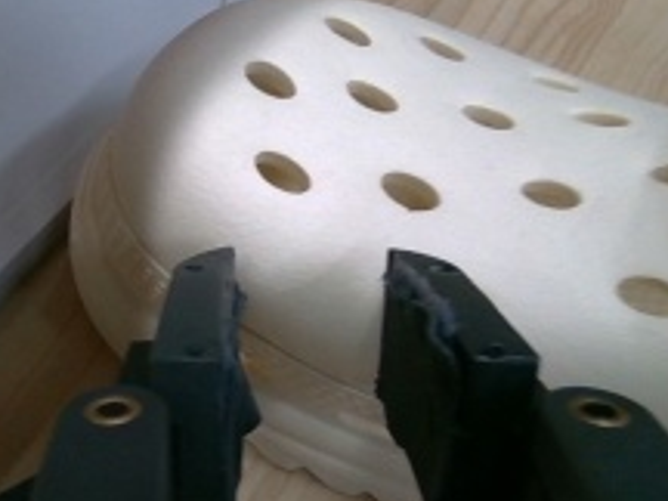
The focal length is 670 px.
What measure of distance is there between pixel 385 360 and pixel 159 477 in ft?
0.149

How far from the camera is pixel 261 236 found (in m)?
0.098

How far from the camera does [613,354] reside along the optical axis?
9.8 centimetres

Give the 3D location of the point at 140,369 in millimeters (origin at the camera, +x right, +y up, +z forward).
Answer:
(-24, -15, 80)

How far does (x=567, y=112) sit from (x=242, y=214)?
6.5 cm

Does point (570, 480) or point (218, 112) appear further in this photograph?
point (218, 112)

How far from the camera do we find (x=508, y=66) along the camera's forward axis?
13.8 centimetres

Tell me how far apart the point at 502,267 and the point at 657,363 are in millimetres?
25

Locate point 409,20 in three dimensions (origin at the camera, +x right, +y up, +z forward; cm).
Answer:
(1.4, 4.6, 14.2)

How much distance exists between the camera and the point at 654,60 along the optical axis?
26.6cm

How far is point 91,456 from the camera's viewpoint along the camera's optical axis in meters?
0.060

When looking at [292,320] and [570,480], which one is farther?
[292,320]

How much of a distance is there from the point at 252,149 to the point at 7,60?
108 mm

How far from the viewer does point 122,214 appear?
0.105m

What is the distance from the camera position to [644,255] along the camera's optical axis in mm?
117

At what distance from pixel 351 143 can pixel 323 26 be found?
0.097 ft

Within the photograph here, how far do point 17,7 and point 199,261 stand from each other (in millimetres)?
129

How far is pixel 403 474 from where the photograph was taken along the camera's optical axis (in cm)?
13.0

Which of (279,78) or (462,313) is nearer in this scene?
(462,313)

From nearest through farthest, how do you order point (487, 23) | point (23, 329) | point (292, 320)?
point (292, 320) → point (23, 329) → point (487, 23)

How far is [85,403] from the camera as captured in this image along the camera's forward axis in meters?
0.068

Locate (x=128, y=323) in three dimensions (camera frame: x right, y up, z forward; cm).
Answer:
(-3.9, -1.4, 12.1)

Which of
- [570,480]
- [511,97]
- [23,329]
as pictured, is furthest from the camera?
[23,329]
